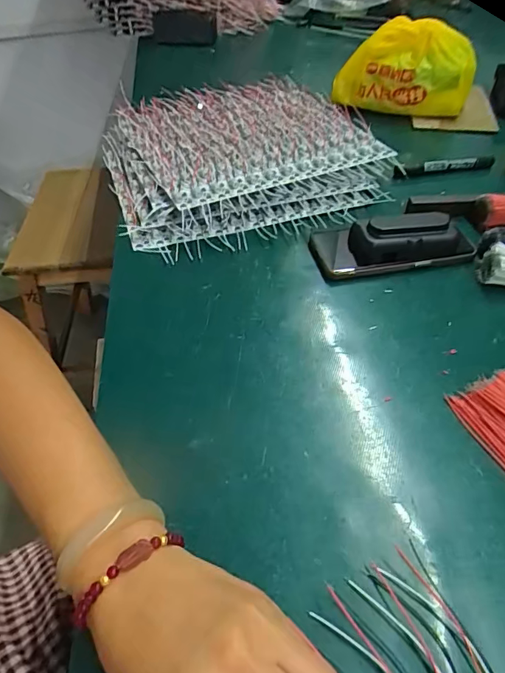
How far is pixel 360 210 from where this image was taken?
53.3cm

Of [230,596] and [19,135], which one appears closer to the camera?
[230,596]

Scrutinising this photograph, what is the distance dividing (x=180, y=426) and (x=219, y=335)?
0.310 ft

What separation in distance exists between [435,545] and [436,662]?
0.202 feet

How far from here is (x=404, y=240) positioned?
44.6 cm

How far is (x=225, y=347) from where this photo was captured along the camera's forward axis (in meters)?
0.387

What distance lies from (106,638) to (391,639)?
0.154 meters

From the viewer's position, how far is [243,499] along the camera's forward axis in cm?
30.0

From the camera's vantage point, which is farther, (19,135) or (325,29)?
(19,135)

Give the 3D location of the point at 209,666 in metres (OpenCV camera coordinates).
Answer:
(-0.017, 0.131, 0.176)

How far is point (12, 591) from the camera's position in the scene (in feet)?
1.295

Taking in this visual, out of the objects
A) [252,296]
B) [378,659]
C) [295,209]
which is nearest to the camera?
[378,659]

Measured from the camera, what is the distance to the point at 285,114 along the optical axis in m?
0.598

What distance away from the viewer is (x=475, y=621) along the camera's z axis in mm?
252

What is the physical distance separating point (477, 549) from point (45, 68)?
136.9 centimetres

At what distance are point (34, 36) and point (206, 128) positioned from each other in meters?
0.853

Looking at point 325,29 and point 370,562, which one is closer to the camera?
point 370,562

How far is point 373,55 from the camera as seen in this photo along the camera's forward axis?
0.656 m

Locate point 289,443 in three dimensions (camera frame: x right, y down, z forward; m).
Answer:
(0.027, 0.079, 0.327)

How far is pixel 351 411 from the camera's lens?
13.59 inches

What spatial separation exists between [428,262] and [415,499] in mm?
250

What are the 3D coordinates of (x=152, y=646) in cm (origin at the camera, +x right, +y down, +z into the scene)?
(-4.3, 13.2, 18.9)

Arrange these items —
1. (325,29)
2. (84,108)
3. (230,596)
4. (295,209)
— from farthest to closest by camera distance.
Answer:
(84,108), (325,29), (295,209), (230,596)
